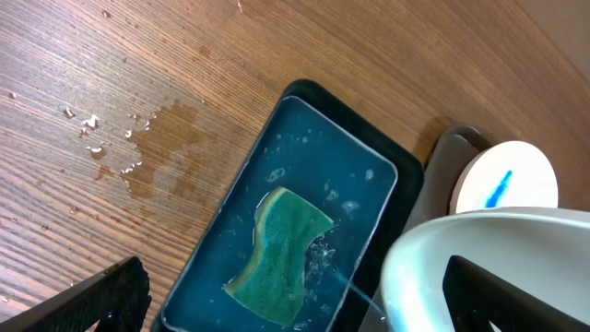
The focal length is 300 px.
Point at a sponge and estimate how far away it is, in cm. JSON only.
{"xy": [267, 287], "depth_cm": 27.9}
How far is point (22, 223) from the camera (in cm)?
23.5
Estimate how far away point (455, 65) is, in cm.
40.3
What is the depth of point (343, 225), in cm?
33.5
